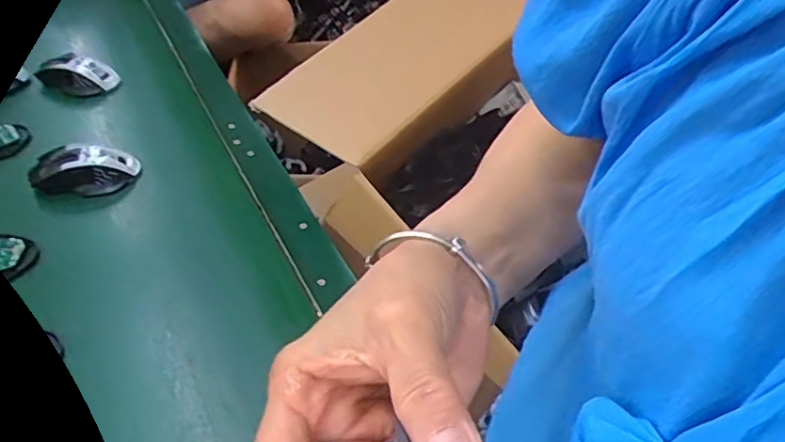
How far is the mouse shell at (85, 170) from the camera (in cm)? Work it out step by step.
Endpoints: (29, 171), (142, 170)
Physical span ~ 13.5 cm
Span in pixels = sqrt((142 - 29)**2 + (171 - 170)**2) = 113 px
Focal length ~ 580 px
Depth = focal length * physical span / span in pixels = 580 * 13.5 / 113 = 69.3 cm
